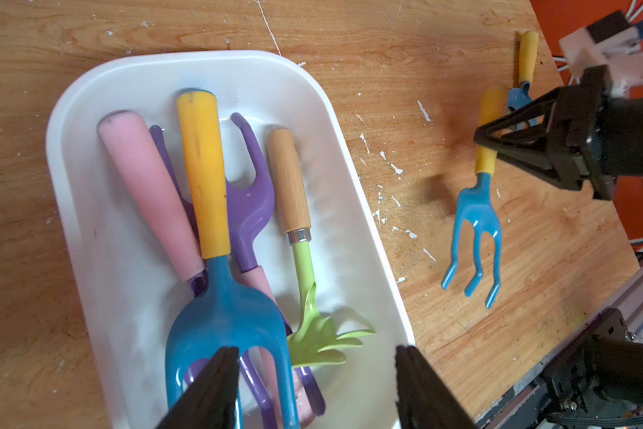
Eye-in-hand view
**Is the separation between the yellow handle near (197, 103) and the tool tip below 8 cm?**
no

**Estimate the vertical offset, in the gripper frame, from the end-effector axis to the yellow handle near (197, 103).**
up by 4.7 cm

